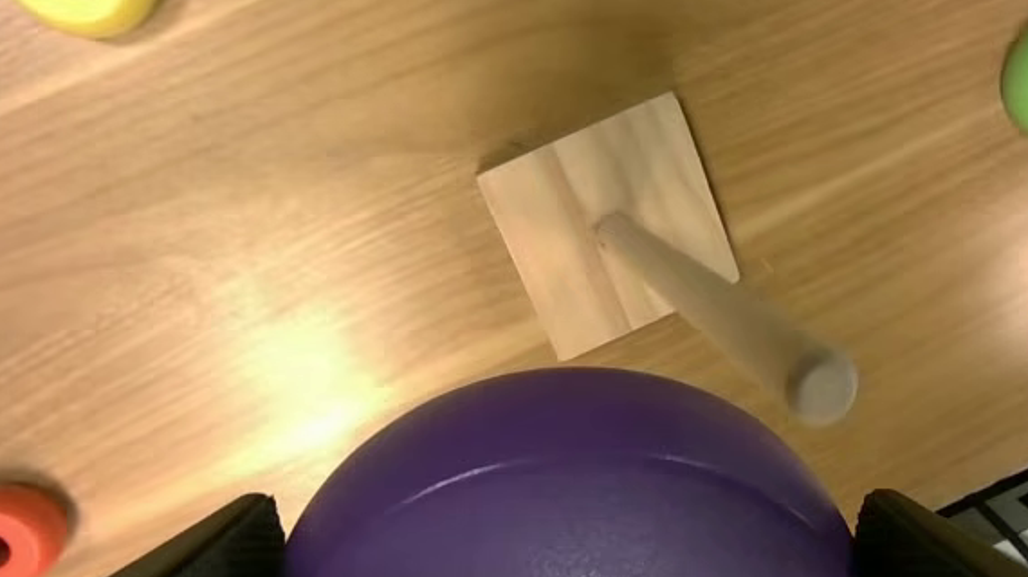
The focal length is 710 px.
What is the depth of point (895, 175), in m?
0.32
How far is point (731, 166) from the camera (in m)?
0.30
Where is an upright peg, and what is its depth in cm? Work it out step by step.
Pixel: (729, 321)
Edge pixels: (707, 336), (745, 288)
Apparent span = sqrt((745 - 707)^2 + (336 - 288)^2) = 61 px
True span ≈ 1.4 cm
Distance = focal length * true span / apparent span = 710 * 1.4 / 61 = 16.3 cm
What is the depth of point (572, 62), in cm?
28.0
